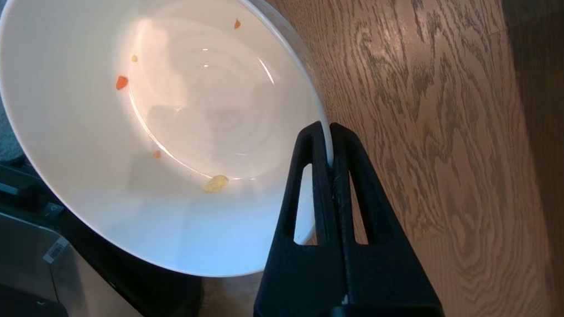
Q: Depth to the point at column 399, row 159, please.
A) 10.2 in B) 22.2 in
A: B
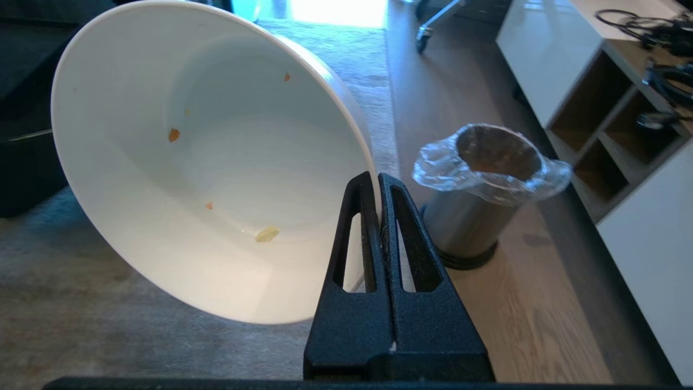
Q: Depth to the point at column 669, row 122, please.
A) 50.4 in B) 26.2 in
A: B
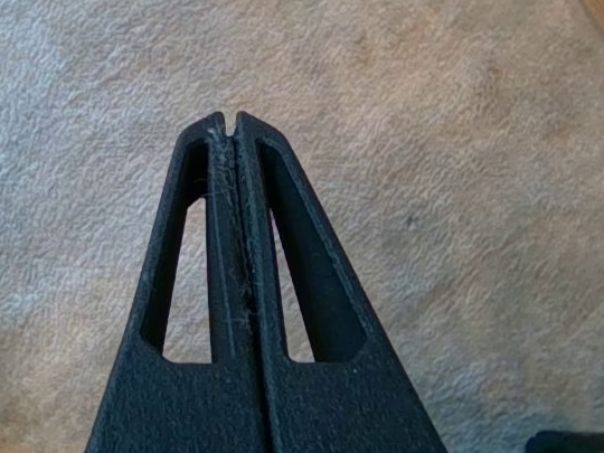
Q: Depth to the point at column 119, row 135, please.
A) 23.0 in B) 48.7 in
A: A
